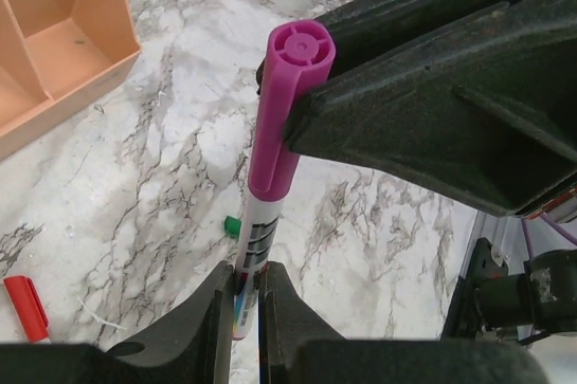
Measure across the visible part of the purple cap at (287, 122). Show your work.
Actual size ≈ 4.2 cm
Endpoints: (274, 200), (306, 20)
Size in pixels = √((306 - 274)² + (200 - 20)²) = 183 px
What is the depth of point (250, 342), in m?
0.34
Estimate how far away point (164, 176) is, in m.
0.33
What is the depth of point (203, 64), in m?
0.39
